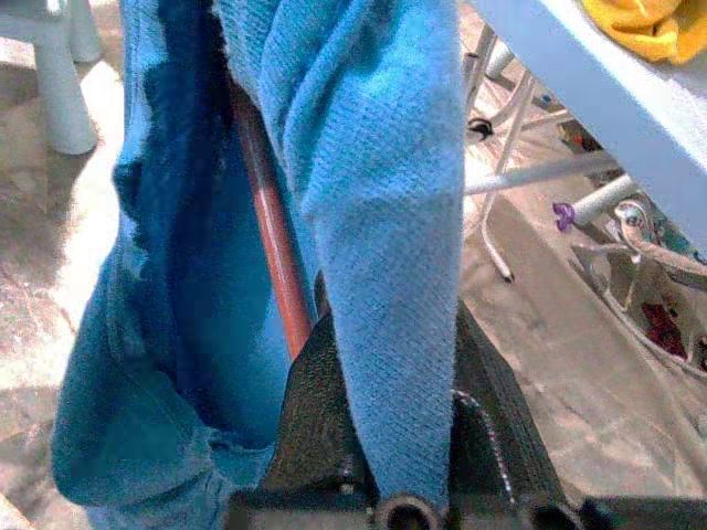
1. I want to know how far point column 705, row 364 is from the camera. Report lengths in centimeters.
143.9 centimeters.
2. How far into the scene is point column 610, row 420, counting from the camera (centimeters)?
117.1 centimeters.
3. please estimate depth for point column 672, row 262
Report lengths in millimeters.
1219 millimeters.
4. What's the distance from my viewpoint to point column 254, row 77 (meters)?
0.068 meters.
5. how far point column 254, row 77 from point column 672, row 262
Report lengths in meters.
1.454 meters.
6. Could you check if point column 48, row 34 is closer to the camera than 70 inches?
Yes.
